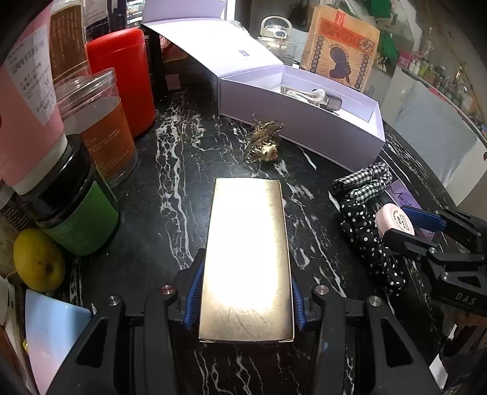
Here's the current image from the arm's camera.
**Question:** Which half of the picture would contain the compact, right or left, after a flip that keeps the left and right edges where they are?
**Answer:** right

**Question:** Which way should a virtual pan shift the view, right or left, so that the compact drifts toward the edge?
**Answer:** left

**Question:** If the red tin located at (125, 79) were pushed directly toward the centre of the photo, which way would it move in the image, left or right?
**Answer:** right

